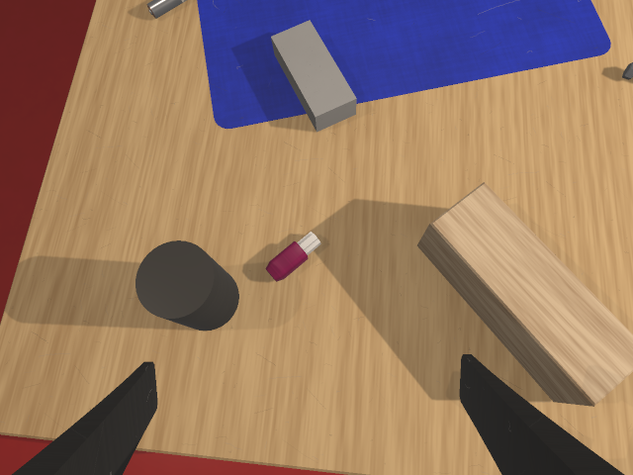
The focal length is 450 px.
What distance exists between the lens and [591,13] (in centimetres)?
41.5

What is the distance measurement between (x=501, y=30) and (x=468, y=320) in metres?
0.269

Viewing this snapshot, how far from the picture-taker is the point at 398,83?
403 mm

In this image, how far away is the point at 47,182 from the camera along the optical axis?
392mm

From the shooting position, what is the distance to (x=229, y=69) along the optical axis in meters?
0.417

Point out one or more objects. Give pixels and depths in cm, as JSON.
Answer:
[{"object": "cylinder", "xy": [186, 286], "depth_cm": 28.2}, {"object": "plug", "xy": [292, 256], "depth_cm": 34.5}, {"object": "block", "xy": [529, 299], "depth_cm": 28.6}]

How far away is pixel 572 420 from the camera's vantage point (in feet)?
1.034

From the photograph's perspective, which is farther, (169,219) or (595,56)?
(595,56)

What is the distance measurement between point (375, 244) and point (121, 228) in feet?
0.690

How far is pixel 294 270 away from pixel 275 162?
0.096 meters

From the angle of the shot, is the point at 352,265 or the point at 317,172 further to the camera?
the point at 317,172

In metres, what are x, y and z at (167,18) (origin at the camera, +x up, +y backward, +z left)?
(0.213, -0.438, 0.145)

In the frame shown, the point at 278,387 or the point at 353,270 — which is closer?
the point at 278,387

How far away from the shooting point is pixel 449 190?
371 millimetres

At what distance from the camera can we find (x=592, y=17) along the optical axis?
41.3 centimetres

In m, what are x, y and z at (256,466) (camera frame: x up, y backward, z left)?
(-0.506, -0.999, 0.132)

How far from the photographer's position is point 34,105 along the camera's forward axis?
131.3cm

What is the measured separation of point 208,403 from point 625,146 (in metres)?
0.391
